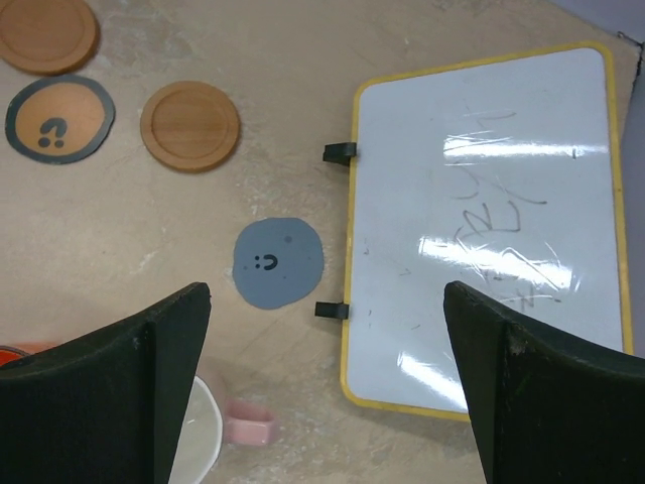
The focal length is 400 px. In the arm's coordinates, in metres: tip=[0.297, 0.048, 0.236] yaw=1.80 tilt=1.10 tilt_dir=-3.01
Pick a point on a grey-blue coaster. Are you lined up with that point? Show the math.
Grey-blue coaster: at (278, 259)
Where the gripper would land if lowered vertically: (284, 311)
Offset right in the picture ~ -0.006 m
Offset up in the picture ~ 0.049 m
Picture right, in the arm's axes = (cos(yaw), sin(yaw)) = (cos(1.80), sin(1.80)) = (-0.227, 0.974)
Picture up, in the arm's axes = (-sin(yaw), cos(yaw)) = (-0.974, -0.227)
Move = offset right * picture right + offset up * picture up = -0.006 * (-0.227, 0.974) + 0.049 * (-0.974, -0.227) = (-0.046, -0.017) m
Target = tip + move = (0.297, 0.048) + (-0.046, -0.017) = (0.251, 0.031) m
Distance to move = sqrt((-0.046)**2 + (-0.017)**2) = 0.049 m
Lined up (within 0.02 m)? 0.049 >= 0.02, so no
